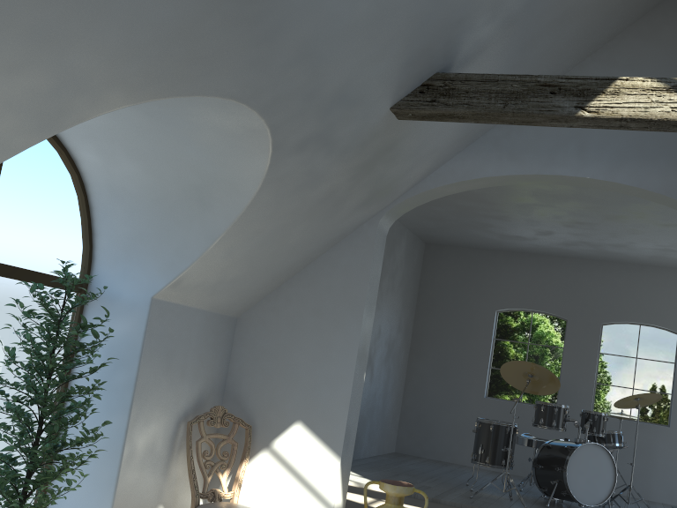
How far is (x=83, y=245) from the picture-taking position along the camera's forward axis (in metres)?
5.16

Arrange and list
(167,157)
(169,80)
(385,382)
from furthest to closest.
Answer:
(385,382) → (167,157) → (169,80)

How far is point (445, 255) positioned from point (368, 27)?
7.34 meters

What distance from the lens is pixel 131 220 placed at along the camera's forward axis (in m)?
5.04

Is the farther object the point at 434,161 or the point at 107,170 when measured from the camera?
the point at 434,161

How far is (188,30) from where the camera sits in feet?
10.4

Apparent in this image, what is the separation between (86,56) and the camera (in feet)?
9.89

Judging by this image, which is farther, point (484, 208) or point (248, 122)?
point (484, 208)

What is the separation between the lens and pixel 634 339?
998cm

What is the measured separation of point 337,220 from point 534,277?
5609mm

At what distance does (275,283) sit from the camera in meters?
5.93

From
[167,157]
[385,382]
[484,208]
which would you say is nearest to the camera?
[167,157]

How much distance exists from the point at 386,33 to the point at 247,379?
9.97ft

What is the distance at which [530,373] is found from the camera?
784cm

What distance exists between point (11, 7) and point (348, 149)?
2402mm

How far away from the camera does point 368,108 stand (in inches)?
176

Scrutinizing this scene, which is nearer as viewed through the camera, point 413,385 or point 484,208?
point 484,208

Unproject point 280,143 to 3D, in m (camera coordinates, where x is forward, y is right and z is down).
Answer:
(4.28, -0.31, -0.60)

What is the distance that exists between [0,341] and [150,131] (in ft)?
4.63

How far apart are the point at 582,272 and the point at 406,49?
270 inches

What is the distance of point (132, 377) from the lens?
4956mm

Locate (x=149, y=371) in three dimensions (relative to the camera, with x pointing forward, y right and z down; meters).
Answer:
(5.06, -1.21, 0.76)

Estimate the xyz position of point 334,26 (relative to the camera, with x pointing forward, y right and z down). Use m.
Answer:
(3.67, -0.02, -1.06)
